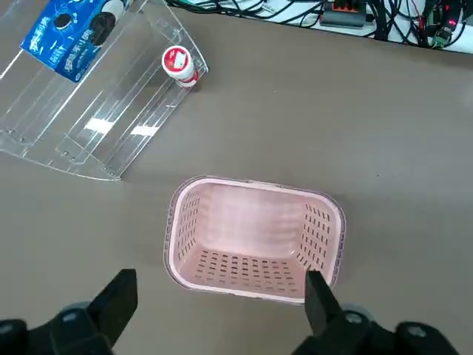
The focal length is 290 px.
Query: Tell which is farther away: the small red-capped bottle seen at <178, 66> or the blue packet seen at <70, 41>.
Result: The small red-capped bottle
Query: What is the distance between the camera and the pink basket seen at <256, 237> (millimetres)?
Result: 657 millimetres
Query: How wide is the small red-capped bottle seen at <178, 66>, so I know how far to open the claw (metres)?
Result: 0.054 metres
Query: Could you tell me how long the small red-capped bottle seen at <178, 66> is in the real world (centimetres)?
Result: 8.9 centimetres
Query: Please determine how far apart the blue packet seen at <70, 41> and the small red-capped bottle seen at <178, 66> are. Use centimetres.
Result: 18.3 centimetres
